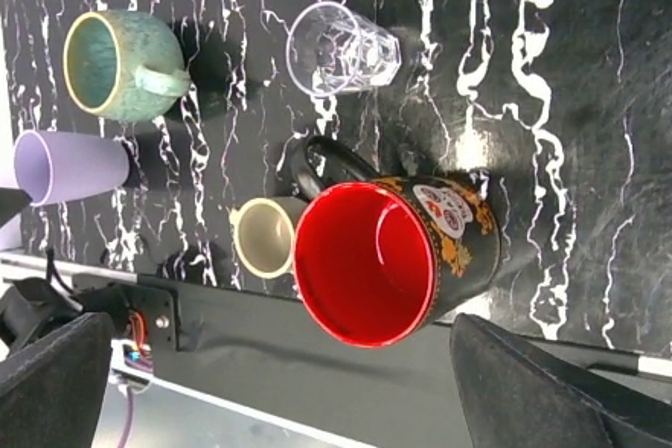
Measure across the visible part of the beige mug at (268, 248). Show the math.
Actual size ~ 6.6 cm
Edge pixels: (268, 198), (268, 278)
Size in the image = 278 - 198 = 80 px
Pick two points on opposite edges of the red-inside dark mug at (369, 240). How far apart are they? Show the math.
Actual size ~ 14.3 cm
Edge pixels: (295, 243), (499, 237)
Size in the image = sqrt((499 - 295)**2 + (243 - 237)**2) = 204 px
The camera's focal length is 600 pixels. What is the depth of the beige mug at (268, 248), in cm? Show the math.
Depth = focal length * actual size / size in the image = 600 * 6.6 / 80 = 49.5 cm
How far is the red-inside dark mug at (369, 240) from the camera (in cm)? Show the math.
Depth = focal length * actual size / size in the image = 600 * 14.3 / 204 = 42.1 cm
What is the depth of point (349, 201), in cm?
39.7
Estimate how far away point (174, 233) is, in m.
0.648
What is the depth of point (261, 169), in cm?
55.8
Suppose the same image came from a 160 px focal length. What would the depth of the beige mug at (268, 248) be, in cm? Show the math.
Depth = focal length * actual size / size in the image = 160 * 6.6 / 80 = 13.2 cm
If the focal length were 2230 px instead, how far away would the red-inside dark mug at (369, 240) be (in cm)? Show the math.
Depth = focal length * actual size / size in the image = 2230 * 14.3 / 204 = 156.3 cm
